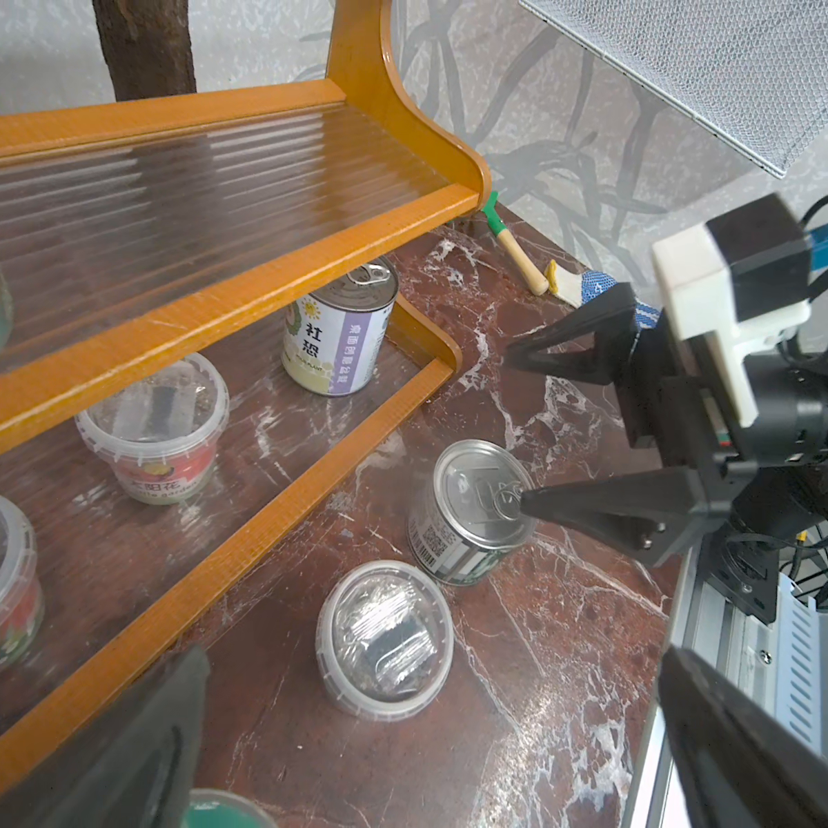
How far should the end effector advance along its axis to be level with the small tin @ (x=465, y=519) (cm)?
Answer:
16.7 centimeters
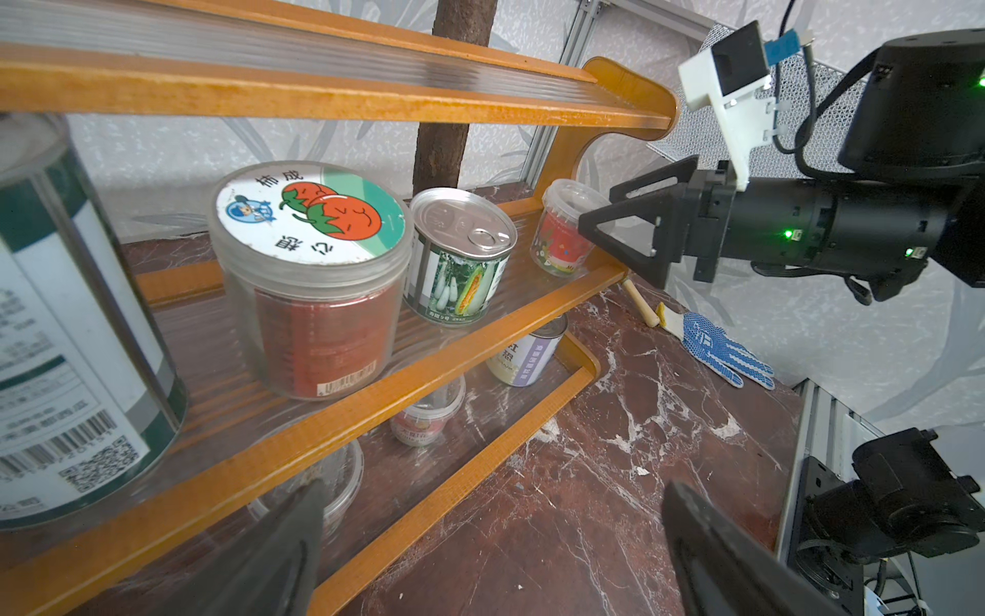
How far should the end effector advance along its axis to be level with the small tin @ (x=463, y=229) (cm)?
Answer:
16.7 centimeters
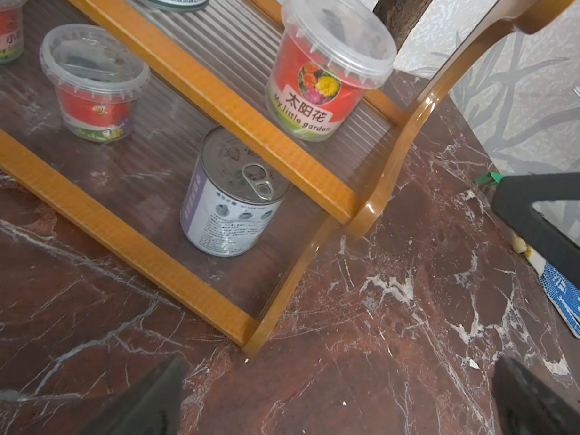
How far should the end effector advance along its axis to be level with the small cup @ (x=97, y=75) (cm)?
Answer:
19.6 centimeters
